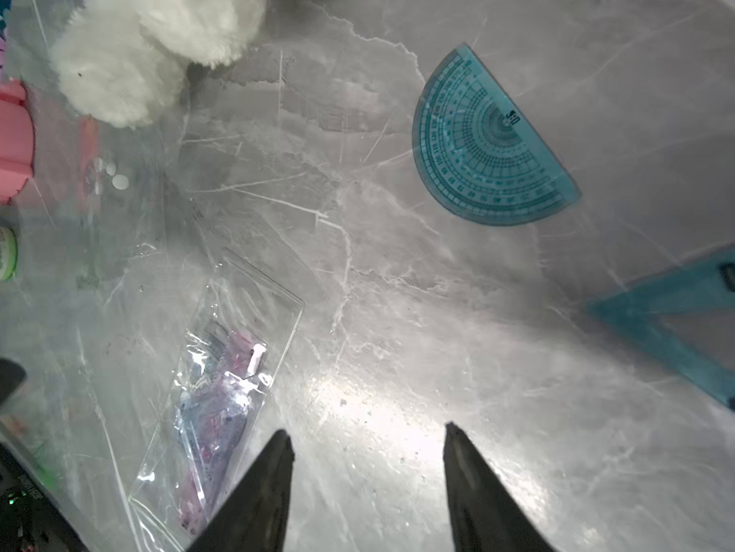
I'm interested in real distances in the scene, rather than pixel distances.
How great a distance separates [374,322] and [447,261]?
0.180 ft

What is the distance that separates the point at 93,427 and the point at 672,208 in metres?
0.472

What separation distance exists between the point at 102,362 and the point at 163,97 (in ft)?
0.814

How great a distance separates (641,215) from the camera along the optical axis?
0.145 meters

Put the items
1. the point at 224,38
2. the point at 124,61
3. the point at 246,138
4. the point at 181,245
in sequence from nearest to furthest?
1. the point at 224,38
2. the point at 124,61
3. the point at 246,138
4. the point at 181,245

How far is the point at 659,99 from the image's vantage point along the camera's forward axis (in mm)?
142

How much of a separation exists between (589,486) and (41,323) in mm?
521

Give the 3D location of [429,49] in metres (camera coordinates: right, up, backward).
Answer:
(0.035, 0.122, -0.182)

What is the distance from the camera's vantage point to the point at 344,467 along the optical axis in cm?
20.3

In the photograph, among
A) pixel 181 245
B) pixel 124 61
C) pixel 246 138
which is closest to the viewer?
pixel 124 61

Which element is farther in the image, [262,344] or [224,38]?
[262,344]

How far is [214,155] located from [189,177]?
0.104 feet

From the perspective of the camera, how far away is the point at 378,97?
0.637 feet

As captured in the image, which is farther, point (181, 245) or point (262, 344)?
point (181, 245)

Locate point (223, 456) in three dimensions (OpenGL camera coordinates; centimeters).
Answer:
(-11.0, -12.8, -24.4)

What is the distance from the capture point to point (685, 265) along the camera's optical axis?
13.9 cm

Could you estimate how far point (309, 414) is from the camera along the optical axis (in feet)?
0.702

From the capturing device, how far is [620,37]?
147mm

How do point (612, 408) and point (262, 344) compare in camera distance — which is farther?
point (262, 344)

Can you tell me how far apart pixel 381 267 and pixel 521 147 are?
3.71 inches

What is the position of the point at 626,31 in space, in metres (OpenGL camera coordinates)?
(0.119, 0.105, -0.146)

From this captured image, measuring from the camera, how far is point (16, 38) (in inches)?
15.50

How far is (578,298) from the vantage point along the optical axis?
0.508 ft
